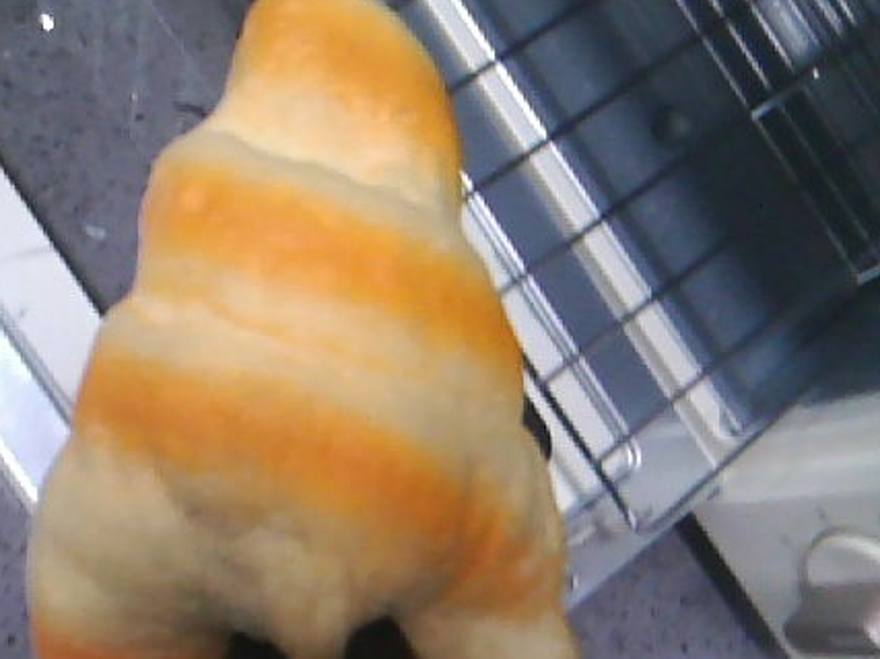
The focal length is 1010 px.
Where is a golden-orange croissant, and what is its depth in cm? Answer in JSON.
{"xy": [301, 460], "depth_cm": 11.2}
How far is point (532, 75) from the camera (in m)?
0.290
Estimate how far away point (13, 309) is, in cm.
24.6
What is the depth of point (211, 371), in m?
0.115
